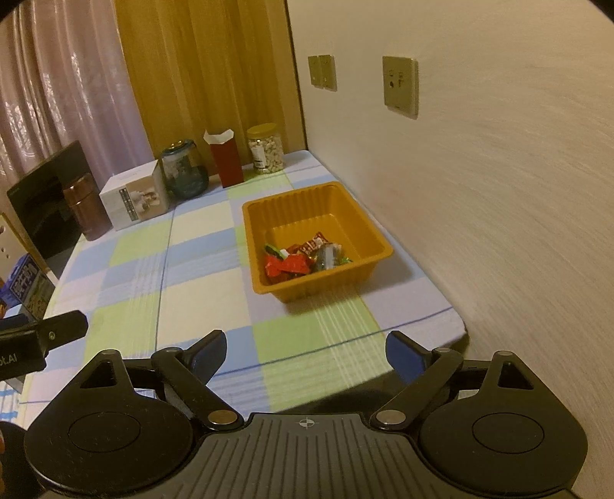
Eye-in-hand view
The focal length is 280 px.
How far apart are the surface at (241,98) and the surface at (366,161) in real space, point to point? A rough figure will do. 20 inches
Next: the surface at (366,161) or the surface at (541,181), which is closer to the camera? the surface at (541,181)
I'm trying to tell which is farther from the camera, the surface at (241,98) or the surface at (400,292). the surface at (241,98)
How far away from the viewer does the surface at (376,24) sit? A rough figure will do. 13 inches
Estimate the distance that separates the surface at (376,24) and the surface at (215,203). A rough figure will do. 24 inches
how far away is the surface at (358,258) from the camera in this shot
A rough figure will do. 20 inches
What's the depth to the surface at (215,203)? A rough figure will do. 30 inches
